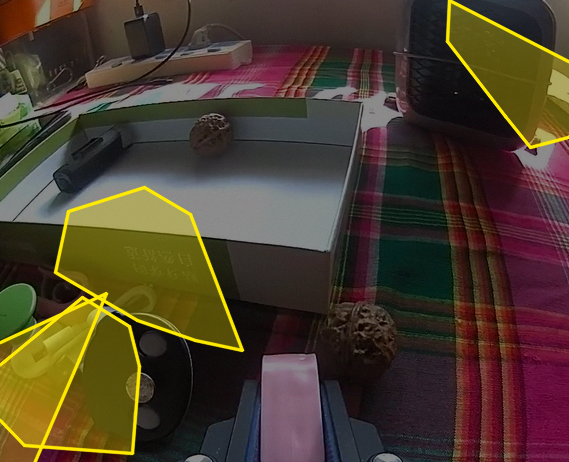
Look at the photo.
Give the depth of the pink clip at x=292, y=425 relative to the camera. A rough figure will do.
0.09 metres
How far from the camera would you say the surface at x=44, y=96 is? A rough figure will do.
0.53 metres
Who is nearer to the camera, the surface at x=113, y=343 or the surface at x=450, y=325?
The surface at x=113, y=343
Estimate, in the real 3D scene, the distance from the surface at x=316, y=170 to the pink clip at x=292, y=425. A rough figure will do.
0.17 metres
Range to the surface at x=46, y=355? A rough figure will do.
0.13 metres
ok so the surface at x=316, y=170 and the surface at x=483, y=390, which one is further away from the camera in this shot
The surface at x=316, y=170
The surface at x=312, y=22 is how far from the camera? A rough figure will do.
0.53 metres
